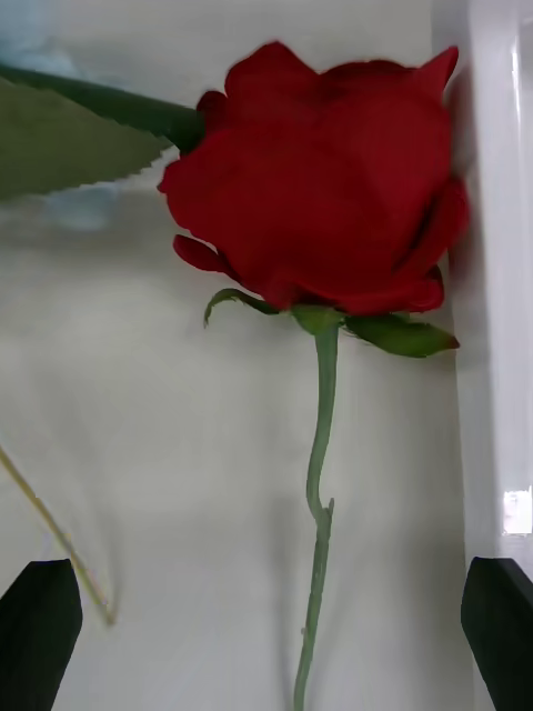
Check whether the distance from the camera to pixel (69, 406) exceeds 10 cm.
Yep
In this picture, how far from the camera is pixel (393, 424)? In centimeters, please. Reply in plain English.
From the lens, pixel (393, 424) is about 17.6 cm away.
Estimate the true distance between pixel (132, 163) and pixel (393, 424). In centimeters, please. Reply in plain English.
Taking depth into account, pixel (132, 163) and pixel (393, 424) are 14.3 cm apart.
Of the two, pixel (211, 629) and pixel (132, 163), which one is farther back? Reply in plain English.
Of pixel (211, 629) and pixel (132, 163), the one farther from the camera is pixel (211, 629).
distance from camera to pixel (166, 523)? In centimeters, please. Reply in plain English.
The z-distance from the camera to pixel (166, 523) is 20.1 cm.
Work out how far pixel (333, 386) is from pixel (69, 406). In centimeters, please. Reply in plain English.
The distance of pixel (333, 386) from pixel (69, 406) is about 11.5 cm.
Find the distance between pixel (333, 386) and the camera. In centimeters, please. Reply in plain English.
From the lens, pixel (333, 386) is about 17.5 cm away.
